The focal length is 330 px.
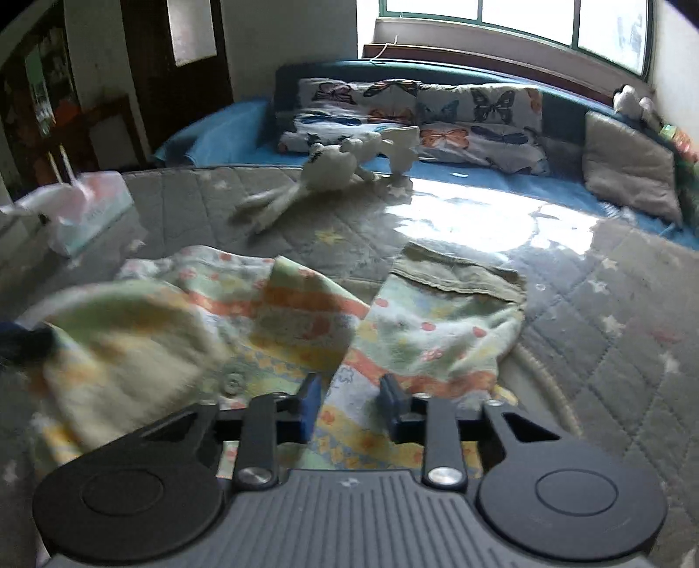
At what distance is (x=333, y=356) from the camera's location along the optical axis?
7.18 inches

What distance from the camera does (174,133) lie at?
2.01 meters

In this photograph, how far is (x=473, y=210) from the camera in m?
0.30

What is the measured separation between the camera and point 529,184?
107.8 centimetres

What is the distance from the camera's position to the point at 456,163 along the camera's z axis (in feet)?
3.84

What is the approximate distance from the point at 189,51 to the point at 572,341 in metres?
2.73

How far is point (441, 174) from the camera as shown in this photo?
1094 millimetres

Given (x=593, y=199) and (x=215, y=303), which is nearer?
(x=215, y=303)

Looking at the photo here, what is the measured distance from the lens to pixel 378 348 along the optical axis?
6.90 inches

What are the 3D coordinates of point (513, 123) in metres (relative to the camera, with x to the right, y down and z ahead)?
(0.735, -0.803, 1.156)

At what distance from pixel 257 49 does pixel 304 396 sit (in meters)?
1.97

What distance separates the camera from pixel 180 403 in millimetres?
159

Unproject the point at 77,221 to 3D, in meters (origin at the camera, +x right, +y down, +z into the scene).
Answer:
(-0.333, -0.099, 0.284)

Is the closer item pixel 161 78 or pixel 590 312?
pixel 590 312

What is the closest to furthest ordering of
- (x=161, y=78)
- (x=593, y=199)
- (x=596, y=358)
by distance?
(x=596, y=358) → (x=593, y=199) → (x=161, y=78)

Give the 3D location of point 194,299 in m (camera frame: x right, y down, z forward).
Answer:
(-0.107, -0.002, 0.205)

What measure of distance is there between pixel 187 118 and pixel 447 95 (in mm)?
1849

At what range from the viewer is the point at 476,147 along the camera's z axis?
115.0 centimetres

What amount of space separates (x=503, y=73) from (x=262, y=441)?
198.0cm

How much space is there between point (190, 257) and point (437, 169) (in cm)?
110.5

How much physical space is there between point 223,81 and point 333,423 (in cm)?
214.5

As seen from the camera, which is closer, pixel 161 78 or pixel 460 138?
pixel 460 138

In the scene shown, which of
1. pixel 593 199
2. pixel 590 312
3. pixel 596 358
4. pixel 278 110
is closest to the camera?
pixel 596 358
